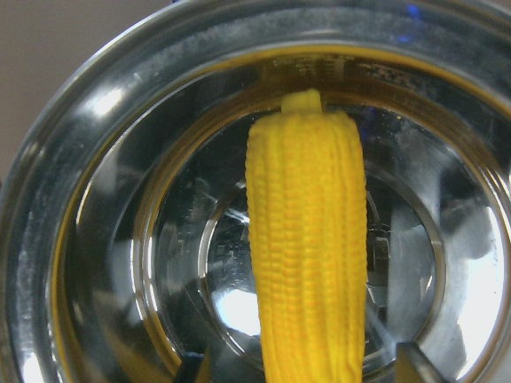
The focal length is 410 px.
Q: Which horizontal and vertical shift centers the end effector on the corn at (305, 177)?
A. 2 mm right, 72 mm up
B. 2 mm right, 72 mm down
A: A.
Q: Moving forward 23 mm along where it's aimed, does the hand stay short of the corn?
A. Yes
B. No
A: B.
